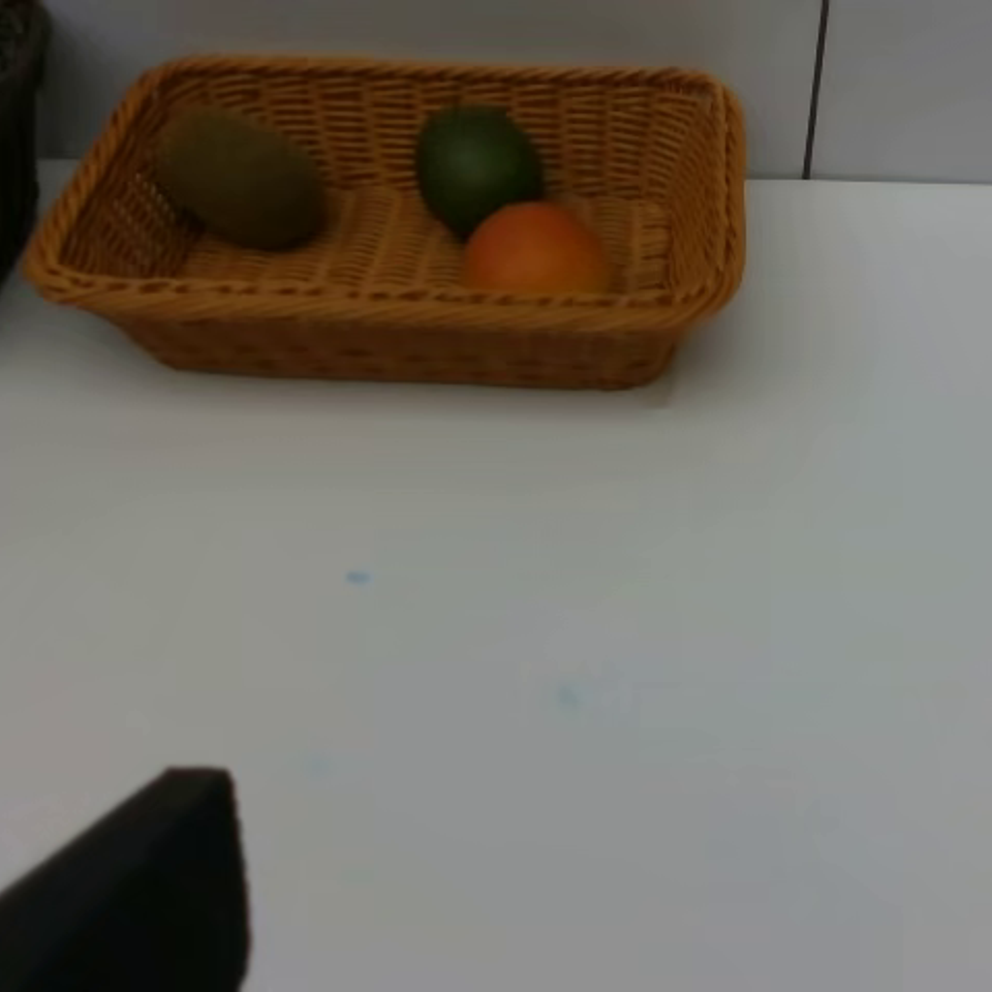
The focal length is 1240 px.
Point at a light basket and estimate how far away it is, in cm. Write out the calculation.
Position in the image: (104, 267)
Edges: (48, 210), (744, 233)
Apparent span = √((744 - 48)² + (233 - 210)²) = 696 px
Physical span ≈ 29.7 cm
Depth = focal length × physical span / apparent span = 1240 × 29.7 / 696 = 52.9 cm
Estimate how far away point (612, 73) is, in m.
0.618
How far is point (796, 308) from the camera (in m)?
0.599
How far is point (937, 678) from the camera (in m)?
0.450
